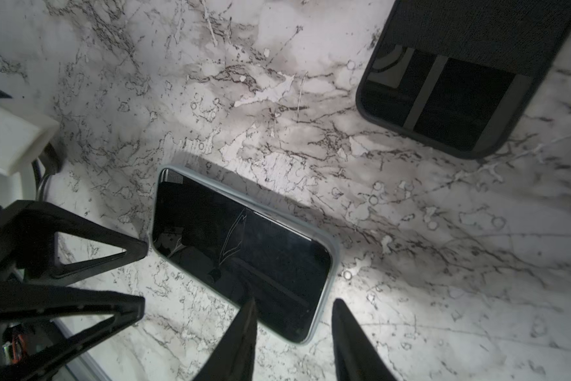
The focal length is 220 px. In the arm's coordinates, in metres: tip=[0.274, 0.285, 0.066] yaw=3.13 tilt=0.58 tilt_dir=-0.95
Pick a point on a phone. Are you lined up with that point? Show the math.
Phone: pixel (246, 248)
Going straight down, the gripper lands at: (318, 273)
Error right in the image: about -0.052 m
Error up in the image: about 0.010 m
Image right, in the arm's axes = (cos(yaw), sin(yaw)) = (cos(3.13), sin(3.13)) = (-1.000, 0.012)
Image up, in the arm's axes = (-sin(yaw), cos(yaw)) = (-0.012, -1.000)
Move = error right * image right + error up * image up = -0.052 * (-1.000, 0.012) + 0.010 * (-0.012, -1.000) = (0.052, -0.011) m
Goal = tip + move = (0.274, 0.285) + (0.052, -0.011) = (0.326, 0.274) m
Distance to move = sqrt(0.052^2 + (-0.011)^2) = 0.053 m
Lined up (within 0.02 m)? 0.053 >= 0.02, so no
